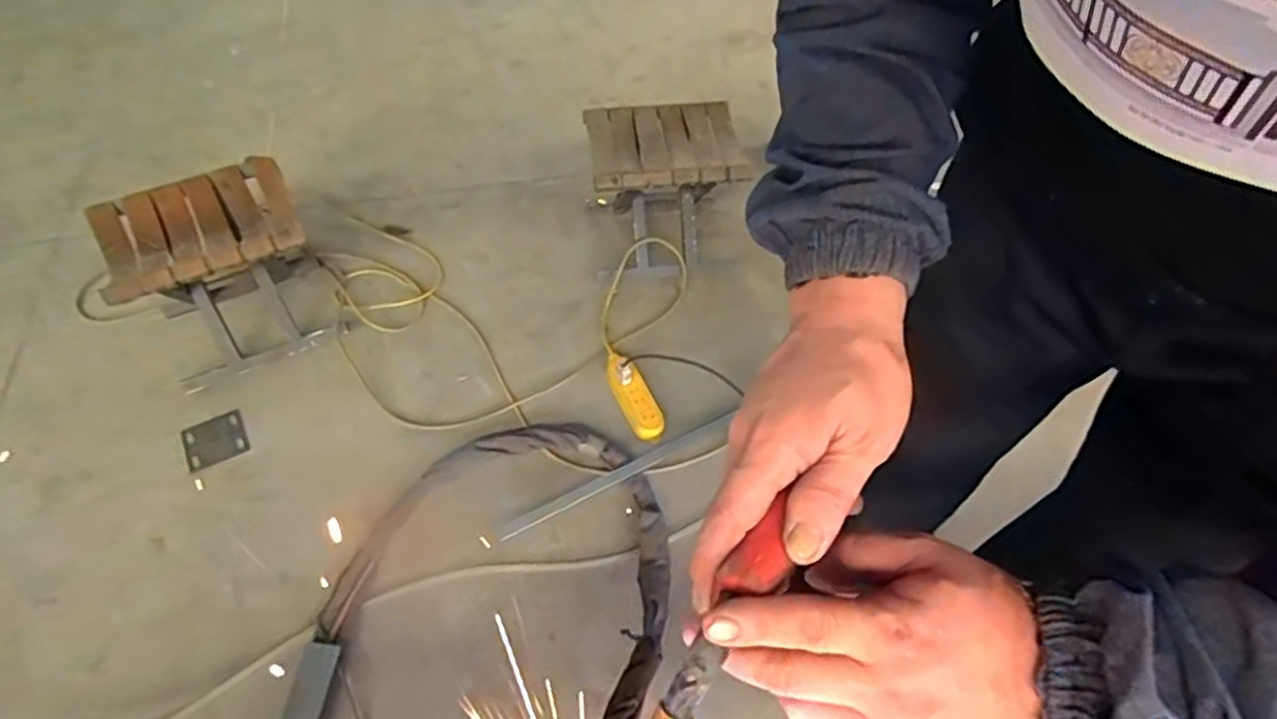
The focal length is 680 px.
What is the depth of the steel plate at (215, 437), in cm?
123.8
